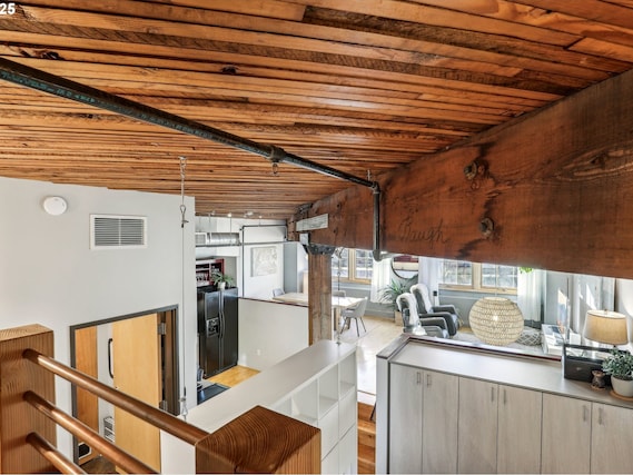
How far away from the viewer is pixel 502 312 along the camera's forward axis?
159 inches

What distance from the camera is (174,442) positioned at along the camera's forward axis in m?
2.31

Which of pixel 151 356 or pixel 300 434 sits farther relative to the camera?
pixel 151 356

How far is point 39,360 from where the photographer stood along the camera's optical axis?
1.35 m

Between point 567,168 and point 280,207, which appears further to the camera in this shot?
point 280,207

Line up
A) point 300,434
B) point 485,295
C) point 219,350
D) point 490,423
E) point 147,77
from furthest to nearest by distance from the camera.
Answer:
1. point 485,295
2. point 219,350
3. point 490,423
4. point 147,77
5. point 300,434

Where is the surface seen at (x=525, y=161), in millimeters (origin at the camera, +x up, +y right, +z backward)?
(232, 643, -1057)

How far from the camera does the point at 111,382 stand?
424 centimetres

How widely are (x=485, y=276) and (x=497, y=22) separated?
30.0 ft

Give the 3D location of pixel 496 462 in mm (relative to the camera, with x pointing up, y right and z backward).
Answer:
(-2039, 1637, -3127)

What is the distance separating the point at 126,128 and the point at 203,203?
271cm

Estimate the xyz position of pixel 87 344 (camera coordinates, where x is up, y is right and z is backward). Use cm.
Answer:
(-128, -274, -418)

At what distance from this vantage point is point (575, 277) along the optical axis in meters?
5.90

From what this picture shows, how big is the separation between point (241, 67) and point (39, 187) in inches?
101

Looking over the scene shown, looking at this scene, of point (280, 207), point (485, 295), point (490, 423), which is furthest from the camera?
point (485, 295)

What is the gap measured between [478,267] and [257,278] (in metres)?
5.53

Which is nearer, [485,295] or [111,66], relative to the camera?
[111,66]

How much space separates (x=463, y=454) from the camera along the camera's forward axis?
3275 millimetres

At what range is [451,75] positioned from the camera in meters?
0.83

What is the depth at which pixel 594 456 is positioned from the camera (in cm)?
276

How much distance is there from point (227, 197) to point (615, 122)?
3037mm

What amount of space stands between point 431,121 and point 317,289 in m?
3.22

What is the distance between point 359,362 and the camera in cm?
644
